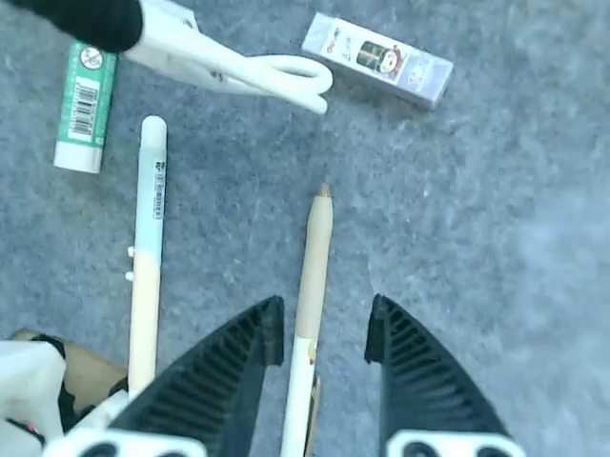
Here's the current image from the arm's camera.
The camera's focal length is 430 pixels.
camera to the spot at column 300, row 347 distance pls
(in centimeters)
19.2

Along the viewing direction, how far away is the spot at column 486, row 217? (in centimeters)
18.1

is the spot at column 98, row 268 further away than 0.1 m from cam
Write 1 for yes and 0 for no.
1

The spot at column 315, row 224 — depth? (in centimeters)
18.9

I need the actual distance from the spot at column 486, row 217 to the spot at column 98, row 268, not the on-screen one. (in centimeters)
19.0

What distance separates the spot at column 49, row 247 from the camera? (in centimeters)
22.8

